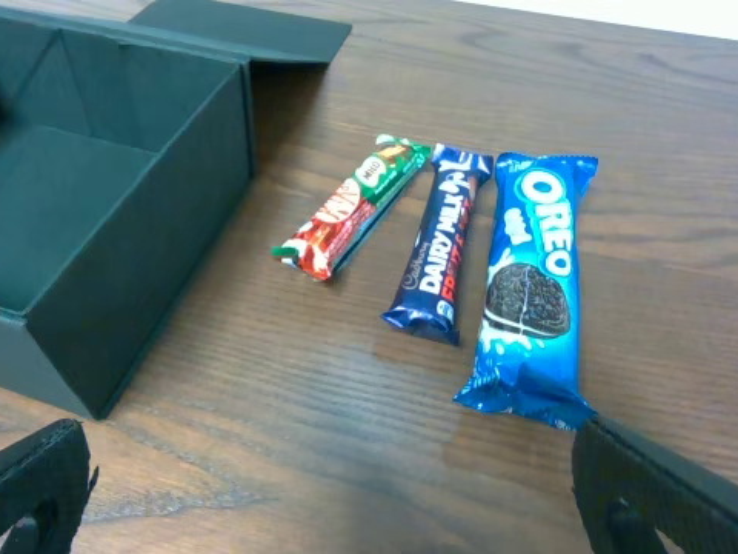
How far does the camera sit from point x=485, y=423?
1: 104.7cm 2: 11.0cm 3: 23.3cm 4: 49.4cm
3

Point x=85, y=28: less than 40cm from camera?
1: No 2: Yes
2

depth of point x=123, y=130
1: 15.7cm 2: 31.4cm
2

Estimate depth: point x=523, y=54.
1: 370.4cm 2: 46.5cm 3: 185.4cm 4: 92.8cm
2

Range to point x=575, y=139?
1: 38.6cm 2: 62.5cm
1

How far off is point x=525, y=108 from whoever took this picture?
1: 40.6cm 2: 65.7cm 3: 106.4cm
1

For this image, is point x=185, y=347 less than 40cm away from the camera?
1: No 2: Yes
2

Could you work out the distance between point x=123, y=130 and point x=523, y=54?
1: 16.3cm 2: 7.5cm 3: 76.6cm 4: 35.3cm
4

